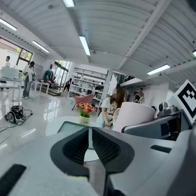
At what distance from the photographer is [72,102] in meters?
3.355

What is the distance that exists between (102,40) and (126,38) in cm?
86.7

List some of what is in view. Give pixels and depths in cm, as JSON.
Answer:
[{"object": "cup", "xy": [134, 116], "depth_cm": 12.4}]

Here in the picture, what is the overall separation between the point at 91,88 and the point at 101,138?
12.318ft

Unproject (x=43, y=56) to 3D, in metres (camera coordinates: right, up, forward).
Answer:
(-3.669, 2.880, 3.192)

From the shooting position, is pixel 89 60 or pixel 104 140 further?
pixel 89 60

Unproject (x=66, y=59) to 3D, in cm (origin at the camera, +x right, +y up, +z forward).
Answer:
(-208.2, 263.2, 385.7)

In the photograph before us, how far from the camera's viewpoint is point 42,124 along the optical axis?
1.117 m

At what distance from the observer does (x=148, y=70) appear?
312.6cm

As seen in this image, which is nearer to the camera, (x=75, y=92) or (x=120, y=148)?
(x=120, y=148)

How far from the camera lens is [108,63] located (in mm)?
3750

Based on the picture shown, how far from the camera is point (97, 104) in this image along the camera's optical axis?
3750 mm

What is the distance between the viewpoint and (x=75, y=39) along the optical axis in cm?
207.4

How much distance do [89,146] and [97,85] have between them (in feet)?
12.072

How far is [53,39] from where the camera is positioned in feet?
6.666

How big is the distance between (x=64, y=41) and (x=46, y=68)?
2895mm

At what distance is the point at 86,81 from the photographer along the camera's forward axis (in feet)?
11.914

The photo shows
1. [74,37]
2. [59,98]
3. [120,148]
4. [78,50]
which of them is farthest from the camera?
[59,98]
